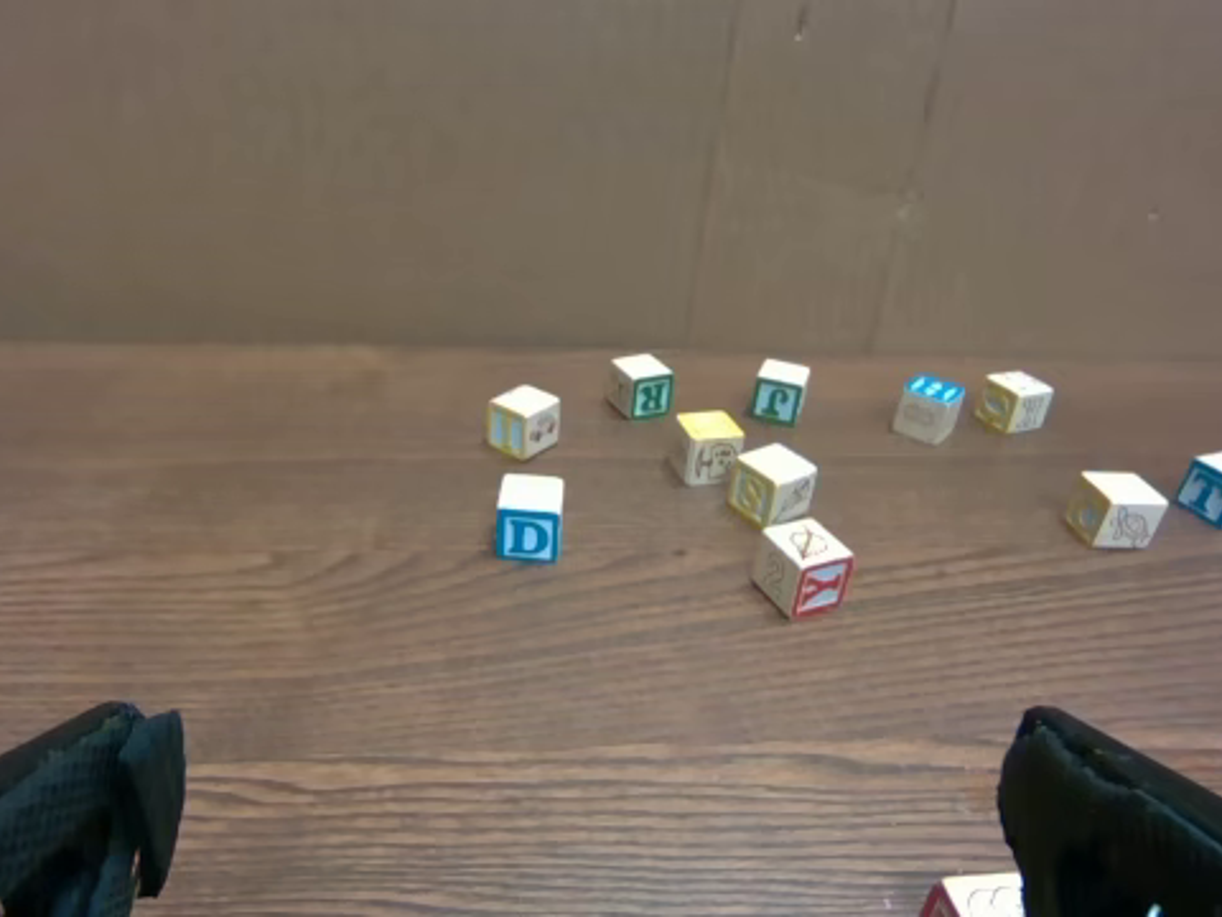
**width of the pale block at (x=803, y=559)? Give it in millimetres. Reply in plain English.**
Width-wise, the pale block at (x=803, y=559) comes in at 47 mm.

